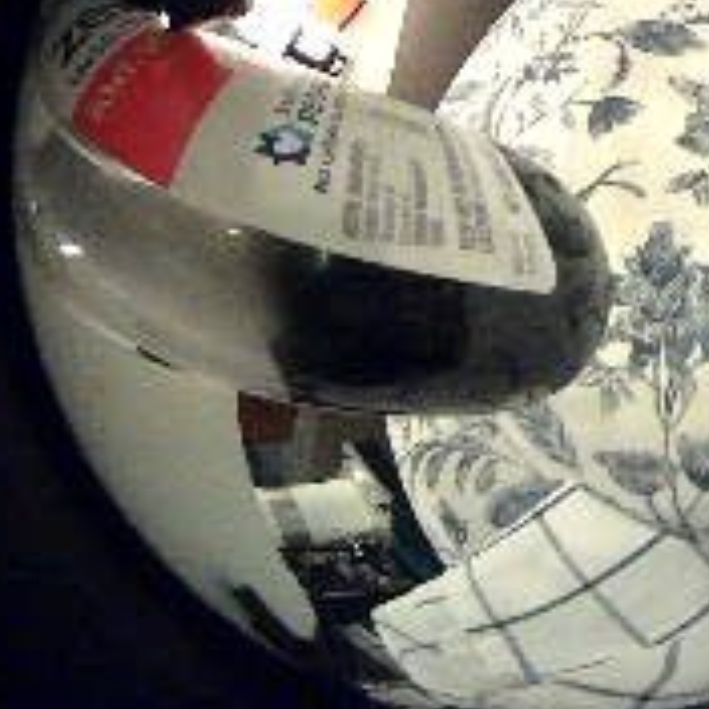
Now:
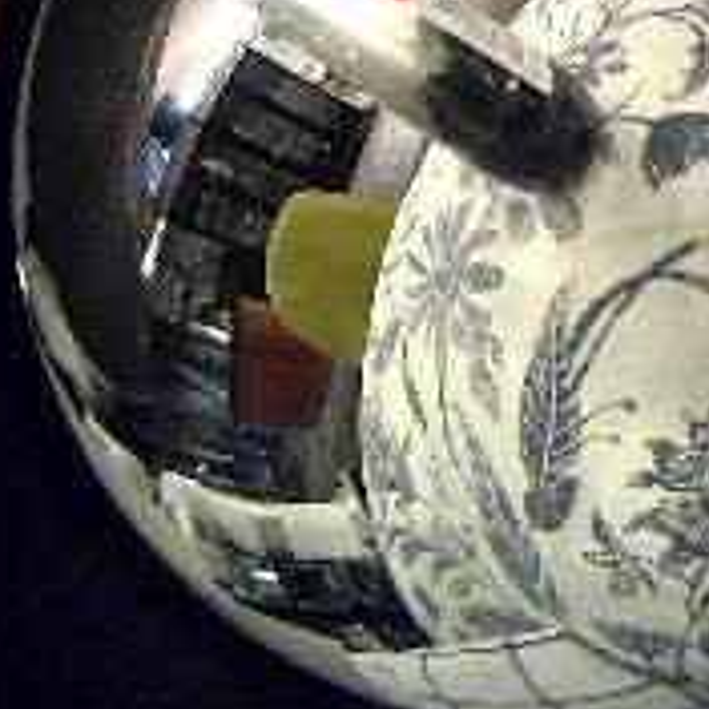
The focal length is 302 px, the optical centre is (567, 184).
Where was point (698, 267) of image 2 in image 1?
[620, 177]
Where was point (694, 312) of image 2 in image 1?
[620, 199]
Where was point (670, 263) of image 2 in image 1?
[605, 177]
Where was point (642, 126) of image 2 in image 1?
[587, 106]
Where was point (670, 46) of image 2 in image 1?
[603, 57]
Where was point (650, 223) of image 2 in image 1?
[593, 158]
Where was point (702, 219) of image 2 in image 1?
[621, 153]
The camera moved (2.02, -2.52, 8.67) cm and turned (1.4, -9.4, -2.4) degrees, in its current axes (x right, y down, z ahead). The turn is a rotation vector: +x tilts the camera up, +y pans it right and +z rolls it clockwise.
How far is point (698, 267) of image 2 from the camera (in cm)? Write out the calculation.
Match in image 1: (620, 177)
Lens distortion: too large to triangulate
Depth by eye ≈ 9.4 cm
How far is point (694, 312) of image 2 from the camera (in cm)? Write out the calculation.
Match in image 1: (620, 199)
Lens distortion: too large to triangulate
Depth by eye ≈ 8.9 cm
